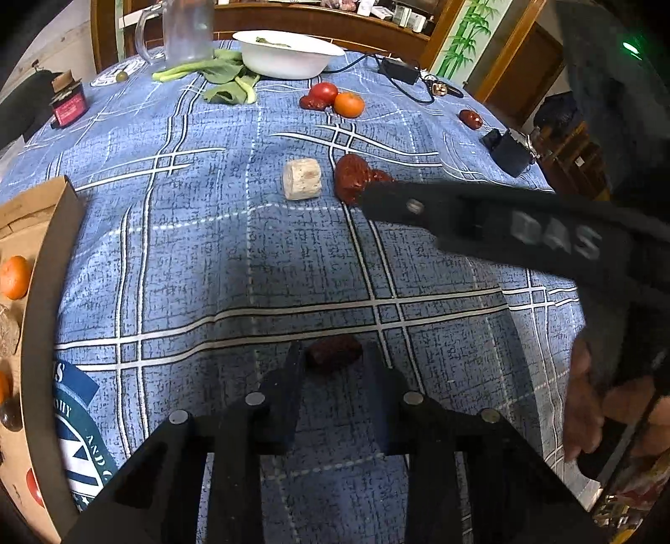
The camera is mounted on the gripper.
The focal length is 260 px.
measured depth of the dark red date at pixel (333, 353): 0.119 m
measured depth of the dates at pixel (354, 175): 0.164 m
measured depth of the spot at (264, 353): 0.121 m
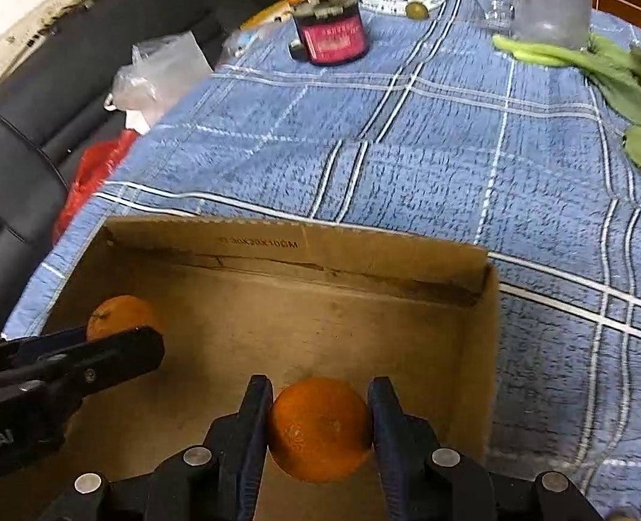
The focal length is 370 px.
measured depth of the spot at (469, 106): 0.224 m
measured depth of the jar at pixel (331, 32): 0.265 m
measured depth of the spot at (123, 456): 0.142 m
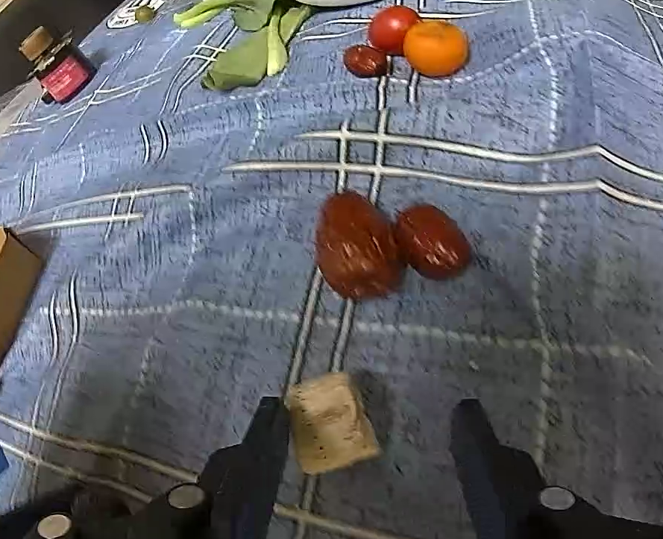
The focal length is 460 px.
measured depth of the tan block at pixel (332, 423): 0.116 m
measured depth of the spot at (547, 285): 0.141 m
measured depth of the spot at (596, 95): 0.153 m
